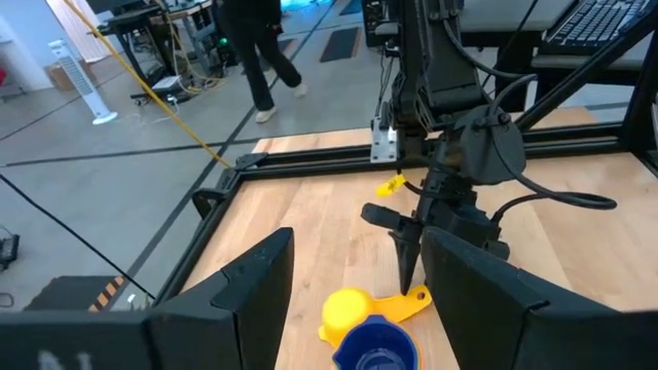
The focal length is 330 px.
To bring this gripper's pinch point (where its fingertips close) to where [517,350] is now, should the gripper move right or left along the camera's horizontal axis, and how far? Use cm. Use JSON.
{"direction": "right", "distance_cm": 2.5}

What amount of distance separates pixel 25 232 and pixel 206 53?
2.879 meters

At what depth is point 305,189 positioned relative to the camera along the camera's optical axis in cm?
65.1

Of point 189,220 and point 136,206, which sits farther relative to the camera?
point 136,206

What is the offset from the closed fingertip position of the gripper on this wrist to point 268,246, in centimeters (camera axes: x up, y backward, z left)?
(0.3, 1.9, 2.7)

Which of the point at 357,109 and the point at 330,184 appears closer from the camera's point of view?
the point at 330,184

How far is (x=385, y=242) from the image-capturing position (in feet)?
1.657

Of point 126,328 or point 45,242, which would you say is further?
point 45,242

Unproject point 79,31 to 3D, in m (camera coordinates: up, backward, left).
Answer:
(1.968, -4.116, 3.151)

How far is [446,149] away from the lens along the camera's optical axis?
35.5cm

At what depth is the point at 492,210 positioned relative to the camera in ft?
1.677

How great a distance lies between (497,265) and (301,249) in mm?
465

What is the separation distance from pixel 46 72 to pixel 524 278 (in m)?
6.198

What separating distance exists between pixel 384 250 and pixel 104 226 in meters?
2.335

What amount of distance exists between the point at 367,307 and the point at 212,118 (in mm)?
3291

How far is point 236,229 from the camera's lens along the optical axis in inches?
23.42

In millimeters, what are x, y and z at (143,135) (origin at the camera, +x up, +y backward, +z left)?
(534, -3312, 1885)

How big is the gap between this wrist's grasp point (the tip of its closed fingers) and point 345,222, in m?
0.447

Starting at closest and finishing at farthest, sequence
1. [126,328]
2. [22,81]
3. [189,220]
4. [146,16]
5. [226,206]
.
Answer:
[126,328], [226,206], [189,220], [146,16], [22,81]

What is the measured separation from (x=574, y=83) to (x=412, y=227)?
1.200 ft

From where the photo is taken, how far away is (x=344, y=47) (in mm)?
4370

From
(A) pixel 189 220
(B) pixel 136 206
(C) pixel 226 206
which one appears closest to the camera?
(C) pixel 226 206

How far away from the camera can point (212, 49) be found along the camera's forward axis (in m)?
4.404

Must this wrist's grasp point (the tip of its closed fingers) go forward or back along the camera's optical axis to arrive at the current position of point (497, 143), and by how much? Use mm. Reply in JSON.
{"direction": "forward", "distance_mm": 193}

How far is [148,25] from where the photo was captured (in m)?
3.700

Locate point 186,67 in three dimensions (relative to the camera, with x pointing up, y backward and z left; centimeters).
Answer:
(152.7, -416.5, 182.5)

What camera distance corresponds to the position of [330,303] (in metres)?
0.395
